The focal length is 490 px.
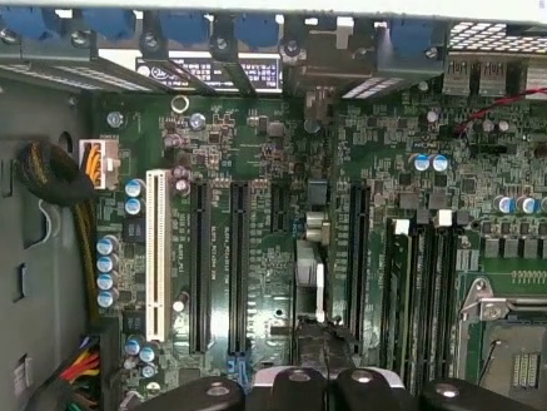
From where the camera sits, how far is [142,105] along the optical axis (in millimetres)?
251

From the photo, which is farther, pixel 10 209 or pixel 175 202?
pixel 175 202

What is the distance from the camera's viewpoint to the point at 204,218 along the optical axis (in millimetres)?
256

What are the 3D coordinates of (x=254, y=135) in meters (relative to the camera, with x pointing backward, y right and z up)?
(-0.253, -0.009, 0.036)

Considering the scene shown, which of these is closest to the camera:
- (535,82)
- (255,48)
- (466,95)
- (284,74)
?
(255,48)

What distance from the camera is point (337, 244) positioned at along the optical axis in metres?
0.257

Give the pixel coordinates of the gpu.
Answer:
(313, 282)

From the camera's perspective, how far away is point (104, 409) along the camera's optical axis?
248 millimetres

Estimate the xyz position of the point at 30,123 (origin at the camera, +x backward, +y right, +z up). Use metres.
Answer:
(-0.205, -0.099, 0.034)

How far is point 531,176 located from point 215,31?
192 millimetres

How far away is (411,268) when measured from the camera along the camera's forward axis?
0.840 ft

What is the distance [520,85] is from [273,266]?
15.2 cm

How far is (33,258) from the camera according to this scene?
8.39 inches

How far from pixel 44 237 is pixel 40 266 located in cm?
1.3

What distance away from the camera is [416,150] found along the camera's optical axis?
9.90 inches

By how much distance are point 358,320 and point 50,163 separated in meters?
0.166

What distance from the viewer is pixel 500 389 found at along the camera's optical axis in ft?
0.868

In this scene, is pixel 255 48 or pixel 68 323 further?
pixel 68 323
